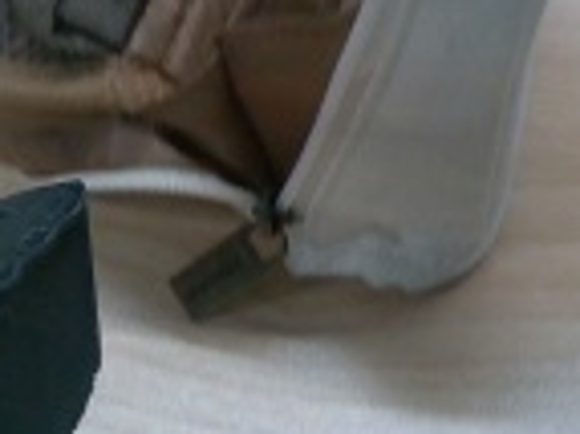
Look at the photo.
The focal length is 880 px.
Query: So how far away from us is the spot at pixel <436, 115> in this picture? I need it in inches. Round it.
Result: 5 in
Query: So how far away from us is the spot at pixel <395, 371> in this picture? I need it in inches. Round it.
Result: 6 in
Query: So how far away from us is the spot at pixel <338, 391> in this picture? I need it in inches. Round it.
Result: 6 in
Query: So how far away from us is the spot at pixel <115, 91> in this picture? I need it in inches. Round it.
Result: 6 in
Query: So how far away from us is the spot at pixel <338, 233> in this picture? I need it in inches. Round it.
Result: 6 in
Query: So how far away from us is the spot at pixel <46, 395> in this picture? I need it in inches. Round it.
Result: 3 in
